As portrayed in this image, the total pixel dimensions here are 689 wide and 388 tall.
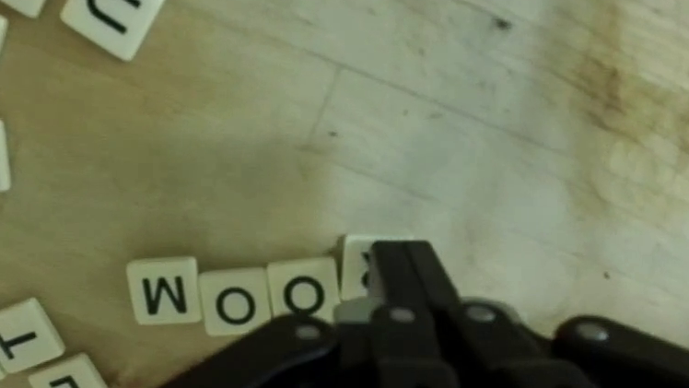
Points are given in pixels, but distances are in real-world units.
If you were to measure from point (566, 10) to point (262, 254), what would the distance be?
0.095 metres

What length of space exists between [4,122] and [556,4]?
0.136m

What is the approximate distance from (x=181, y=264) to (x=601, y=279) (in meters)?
0.113

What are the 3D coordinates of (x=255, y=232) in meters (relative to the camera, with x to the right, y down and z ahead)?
(-0.024, 0.010, 0.178)

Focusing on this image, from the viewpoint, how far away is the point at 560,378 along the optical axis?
103 mm

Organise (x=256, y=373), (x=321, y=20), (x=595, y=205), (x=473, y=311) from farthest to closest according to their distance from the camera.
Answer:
(x=595, y=205)
(x=321, y=20)
(x=473, y=311)
(x=256, y=373)

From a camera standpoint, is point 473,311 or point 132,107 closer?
point 473,311

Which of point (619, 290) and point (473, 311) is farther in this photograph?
point (619, 290)

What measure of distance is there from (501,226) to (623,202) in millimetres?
31

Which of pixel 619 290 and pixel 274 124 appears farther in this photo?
pixel 619 290

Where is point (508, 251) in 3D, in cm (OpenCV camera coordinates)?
(4.3, 1.5, 18.4)

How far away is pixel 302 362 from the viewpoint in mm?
111

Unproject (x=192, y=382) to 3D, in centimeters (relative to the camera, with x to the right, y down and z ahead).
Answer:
(-2.4, 2.9, 10.2)

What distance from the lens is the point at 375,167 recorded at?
6.84 inches

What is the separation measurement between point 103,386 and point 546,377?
135 millimetres

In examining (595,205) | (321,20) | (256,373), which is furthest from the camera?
(595,205)

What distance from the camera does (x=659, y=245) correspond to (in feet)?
0.611

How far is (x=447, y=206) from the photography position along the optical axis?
0.179 m

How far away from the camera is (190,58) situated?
161mm

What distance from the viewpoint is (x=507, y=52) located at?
0.166 meters

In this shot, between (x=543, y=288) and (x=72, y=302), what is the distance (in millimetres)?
130

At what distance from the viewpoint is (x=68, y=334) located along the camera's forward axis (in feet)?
0.606

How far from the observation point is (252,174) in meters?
0.172
